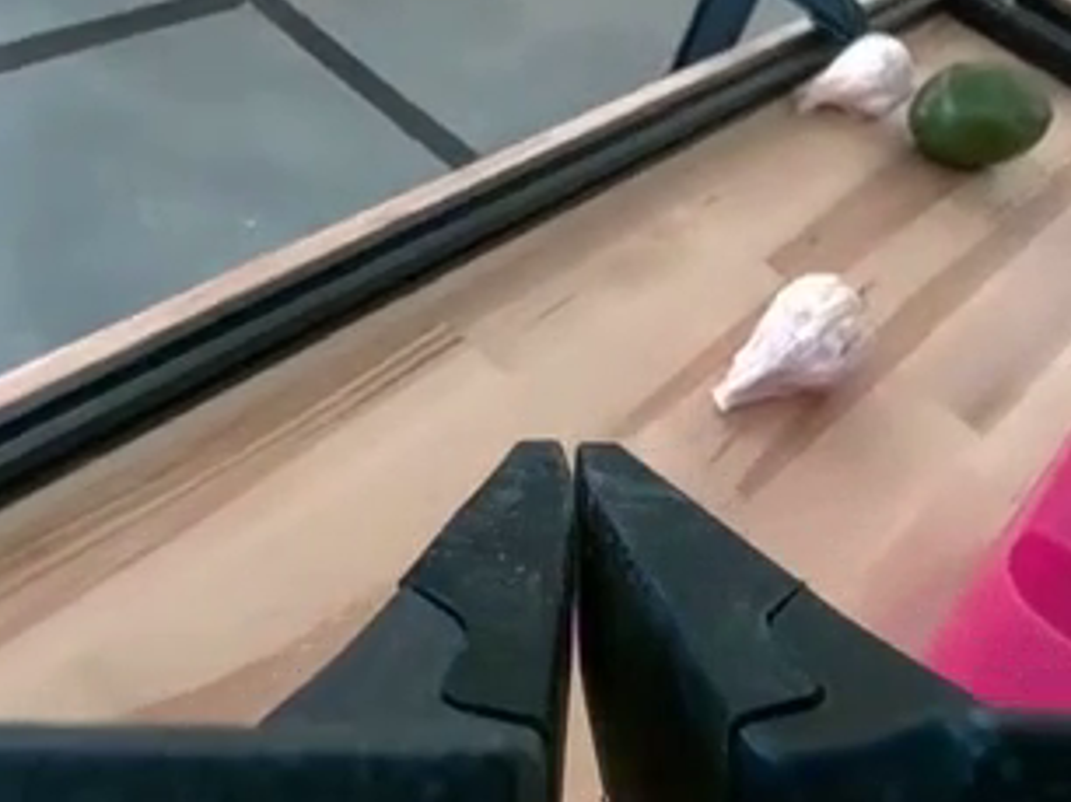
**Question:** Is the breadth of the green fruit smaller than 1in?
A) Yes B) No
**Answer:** B

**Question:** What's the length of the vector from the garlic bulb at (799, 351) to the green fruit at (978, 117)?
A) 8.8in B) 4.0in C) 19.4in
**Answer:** A

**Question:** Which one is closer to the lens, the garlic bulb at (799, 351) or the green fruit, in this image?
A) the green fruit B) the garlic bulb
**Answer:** B

